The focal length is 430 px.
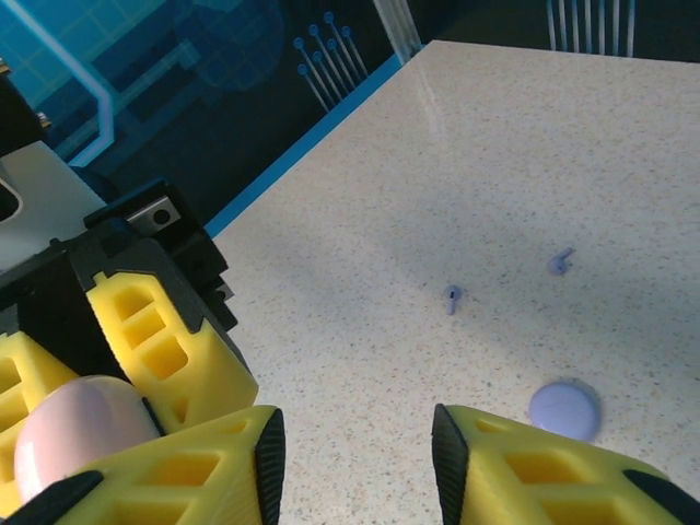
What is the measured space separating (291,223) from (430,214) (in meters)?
0.230

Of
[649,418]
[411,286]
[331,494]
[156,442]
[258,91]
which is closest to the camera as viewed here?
[156,442]

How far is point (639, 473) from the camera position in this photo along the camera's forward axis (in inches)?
2.38

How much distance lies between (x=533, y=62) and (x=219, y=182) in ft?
1.824

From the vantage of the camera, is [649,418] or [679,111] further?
[679,111]

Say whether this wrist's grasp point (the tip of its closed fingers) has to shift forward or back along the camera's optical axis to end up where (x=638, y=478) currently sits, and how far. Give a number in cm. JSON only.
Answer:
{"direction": "back", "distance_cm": 3.4}

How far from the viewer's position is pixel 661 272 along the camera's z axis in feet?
1.221

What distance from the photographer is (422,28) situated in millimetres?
818

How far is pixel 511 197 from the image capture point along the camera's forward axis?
498 mm

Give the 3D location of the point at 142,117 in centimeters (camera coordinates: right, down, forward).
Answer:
(-33.0, -23.6, 67.2)

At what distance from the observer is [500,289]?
434 mm

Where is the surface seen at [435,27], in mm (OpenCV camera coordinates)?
(156, -444, 789)

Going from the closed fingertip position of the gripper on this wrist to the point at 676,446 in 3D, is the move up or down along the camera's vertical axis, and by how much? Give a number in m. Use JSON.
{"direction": "down", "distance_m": 0.092}

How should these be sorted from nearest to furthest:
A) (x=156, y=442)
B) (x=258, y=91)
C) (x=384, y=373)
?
(x=156, y=442) → (x=384, y=373) → (x=258, y=91)

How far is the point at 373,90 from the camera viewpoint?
2.679ft

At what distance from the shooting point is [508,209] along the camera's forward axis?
0.490 meters

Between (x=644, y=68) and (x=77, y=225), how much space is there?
63.6 centimetres

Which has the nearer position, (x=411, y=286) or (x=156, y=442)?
(x=156, y=442)

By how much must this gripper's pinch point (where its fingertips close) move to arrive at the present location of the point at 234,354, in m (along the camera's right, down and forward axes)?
(-0.034, -0.010, 0.028)

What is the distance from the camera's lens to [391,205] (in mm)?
586

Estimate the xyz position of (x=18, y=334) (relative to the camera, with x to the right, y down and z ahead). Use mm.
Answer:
(-95, 19, 120)

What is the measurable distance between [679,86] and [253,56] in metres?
0.611

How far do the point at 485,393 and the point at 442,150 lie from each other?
0.358 meters

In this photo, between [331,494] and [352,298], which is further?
[352,298]

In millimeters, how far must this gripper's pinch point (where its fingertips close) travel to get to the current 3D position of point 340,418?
356

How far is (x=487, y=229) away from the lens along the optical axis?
48.6 cm

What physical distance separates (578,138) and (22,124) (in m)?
0.541
